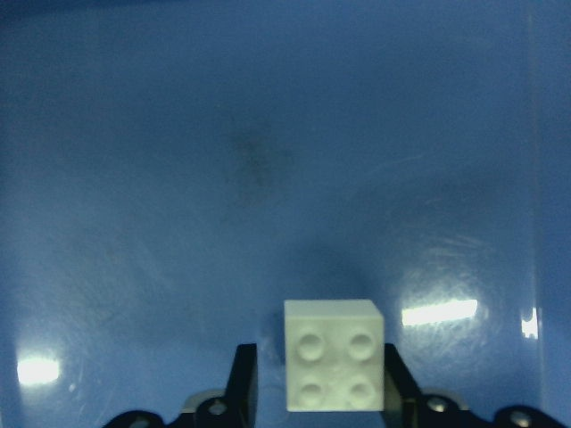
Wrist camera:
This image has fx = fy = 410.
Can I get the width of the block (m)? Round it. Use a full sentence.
In reality, the block is 0.03m wide.
